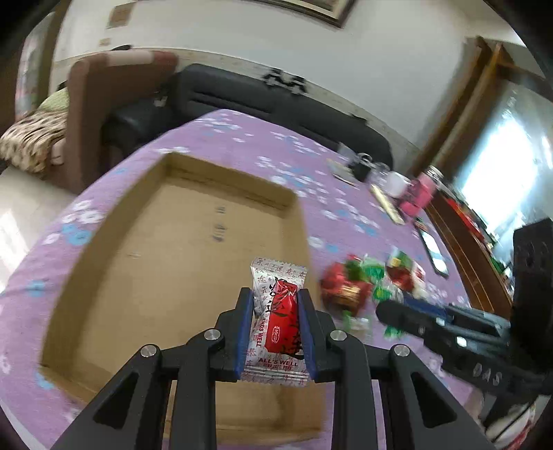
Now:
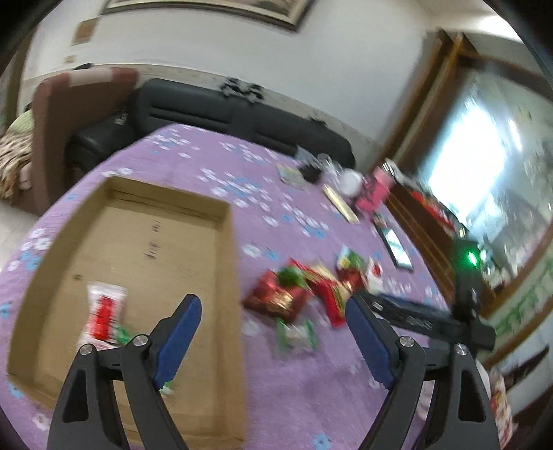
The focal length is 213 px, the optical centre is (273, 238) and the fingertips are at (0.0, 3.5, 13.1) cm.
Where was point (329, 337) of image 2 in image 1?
[383, 333]
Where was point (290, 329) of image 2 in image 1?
[355, 321]
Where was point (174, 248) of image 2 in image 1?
[240, 232]
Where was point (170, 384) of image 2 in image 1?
[241, 376]
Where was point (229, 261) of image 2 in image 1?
[301, 251]
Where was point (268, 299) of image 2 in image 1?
[337, 291]
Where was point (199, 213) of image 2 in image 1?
[264, 199]
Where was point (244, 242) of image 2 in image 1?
[309, 233]
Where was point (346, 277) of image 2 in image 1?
[397, 277]
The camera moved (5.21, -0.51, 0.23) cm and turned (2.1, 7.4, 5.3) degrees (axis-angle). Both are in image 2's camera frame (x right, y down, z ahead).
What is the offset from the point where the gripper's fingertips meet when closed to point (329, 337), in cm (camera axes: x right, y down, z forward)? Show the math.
In image 1: (383, 333)
Lens distortion: too large to triangulate
Depth ~ 24.2 cm
Right of the camera ~ 7.1 cm
Down from the camera ~ 12.5 cm
Offset = (right, down, depth) - fingertips = (7.1, 12.5, 24.2) - (0.0, 3.5, 13.1) = (7.1, 9.0, 11.1) cm
Between the fingers? no
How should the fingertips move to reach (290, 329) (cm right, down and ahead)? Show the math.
In image 1: (355, 321)
Lens distortion: too large to triangulate
Depth ~ 21.8 cm
Right of the camera ~ 1.9 cm
Down from the camera ~ 9.9 cm
Offset = (right, down, depth) - fingertips = (1.9, 9.9, 21.8) - (0.0, 3.5, 13.1) = (1.9, 6.4, 8.7) cm
Between the fingers? no
